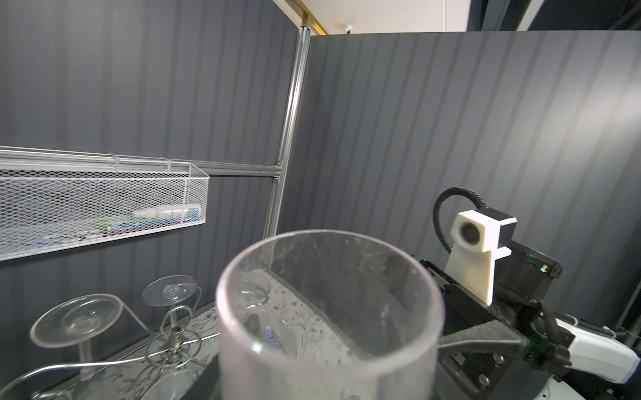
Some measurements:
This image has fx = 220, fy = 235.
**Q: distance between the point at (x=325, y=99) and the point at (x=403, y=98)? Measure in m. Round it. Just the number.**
0.27

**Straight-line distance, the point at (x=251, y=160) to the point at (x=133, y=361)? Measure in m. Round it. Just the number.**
0.60

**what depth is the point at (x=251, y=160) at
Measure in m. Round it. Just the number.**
0.79

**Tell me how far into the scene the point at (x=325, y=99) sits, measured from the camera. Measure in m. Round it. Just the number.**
0.81

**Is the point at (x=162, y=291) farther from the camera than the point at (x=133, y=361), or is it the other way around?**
point at (x=133, y=361)

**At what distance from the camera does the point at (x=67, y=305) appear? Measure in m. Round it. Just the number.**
0.26

